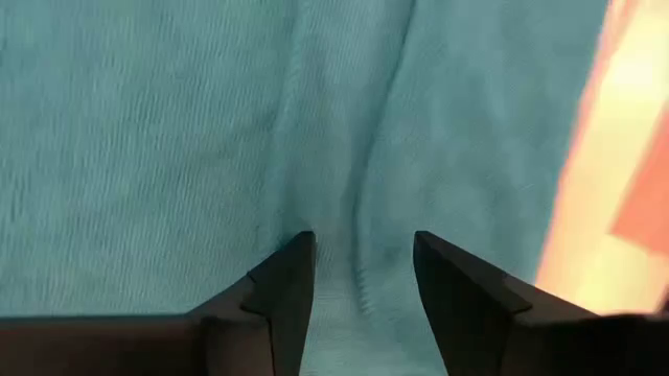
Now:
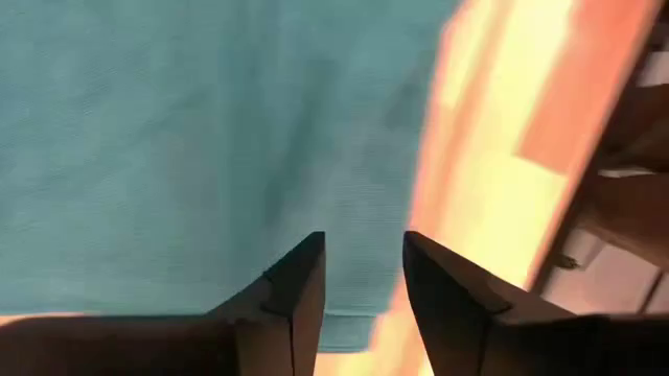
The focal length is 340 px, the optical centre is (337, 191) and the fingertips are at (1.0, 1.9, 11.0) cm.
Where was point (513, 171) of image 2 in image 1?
[608, 247]
